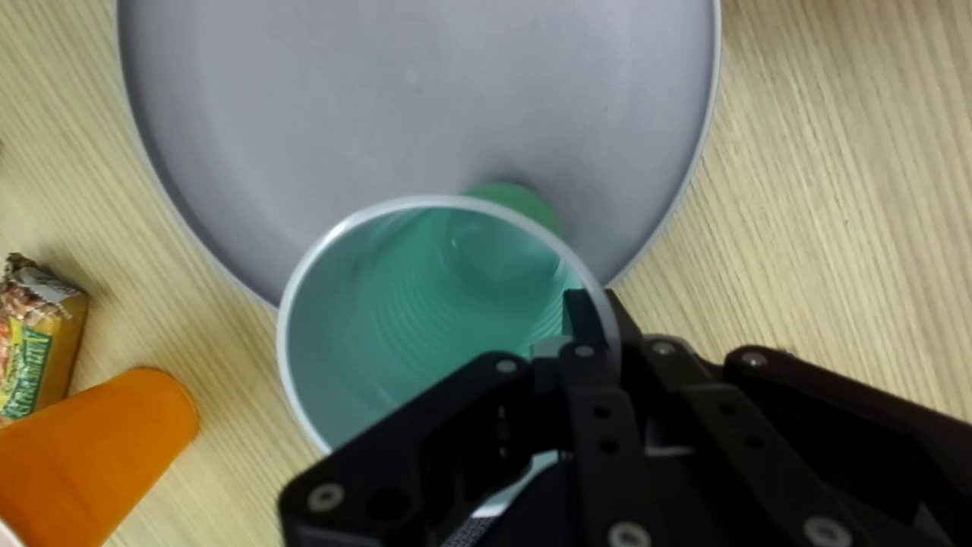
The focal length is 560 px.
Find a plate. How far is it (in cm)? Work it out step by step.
Position in the image: (322, 107)
Edges: (146, 152), (699, 152)
Size in the image = 699 - 146 = 553 px
Actual size ≈ 25.8 cm
Distance = focal length × actual size / size in the image = 560 × 25.8 / 553 = 26.1 cm
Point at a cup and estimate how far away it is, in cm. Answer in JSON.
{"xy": [433, 279], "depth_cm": 23.2}
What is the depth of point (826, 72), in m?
0.227
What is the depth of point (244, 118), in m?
0.269
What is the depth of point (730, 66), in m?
0.231
